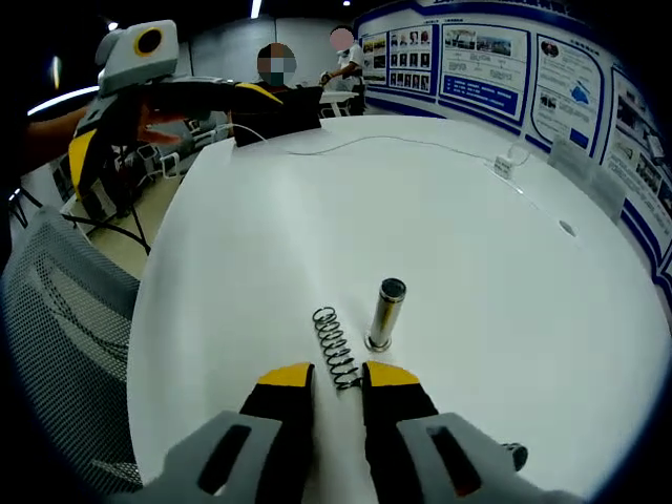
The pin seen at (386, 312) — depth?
95 millimeters
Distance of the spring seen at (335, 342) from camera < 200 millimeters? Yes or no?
Yes
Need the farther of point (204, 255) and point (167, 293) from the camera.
Point (204, 255)
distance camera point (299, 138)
449 millimeters
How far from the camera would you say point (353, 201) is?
244 millimeters
